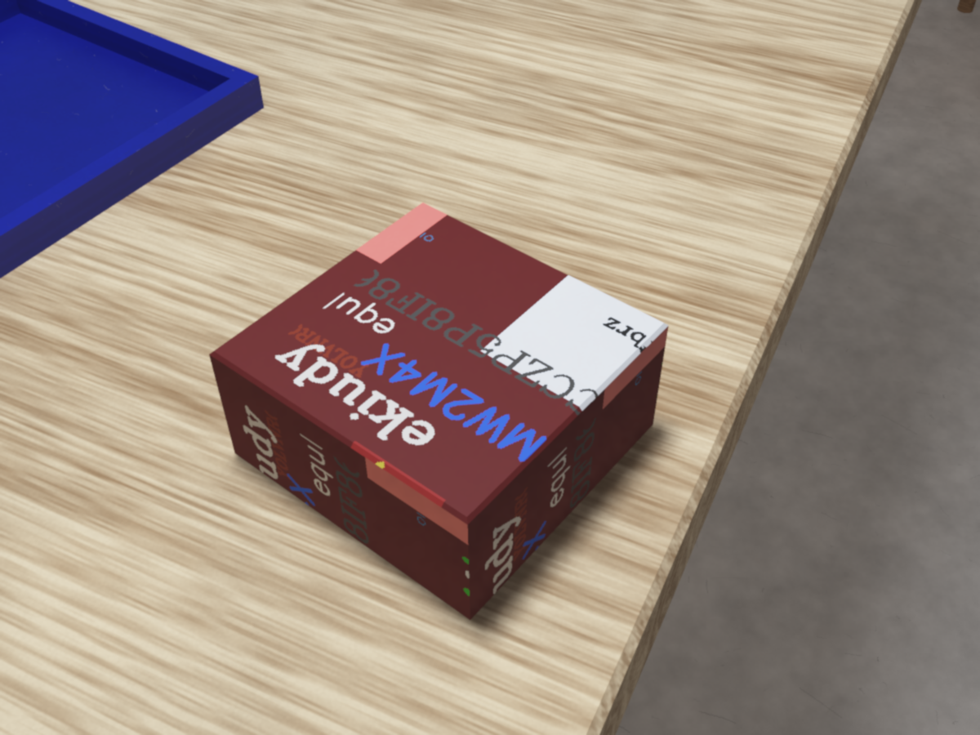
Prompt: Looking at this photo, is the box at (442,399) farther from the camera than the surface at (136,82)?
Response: no

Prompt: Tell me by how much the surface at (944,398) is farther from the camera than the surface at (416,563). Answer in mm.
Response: 1091

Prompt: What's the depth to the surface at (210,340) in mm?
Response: 270

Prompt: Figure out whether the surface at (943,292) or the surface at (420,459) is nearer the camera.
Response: surface at (420,459)

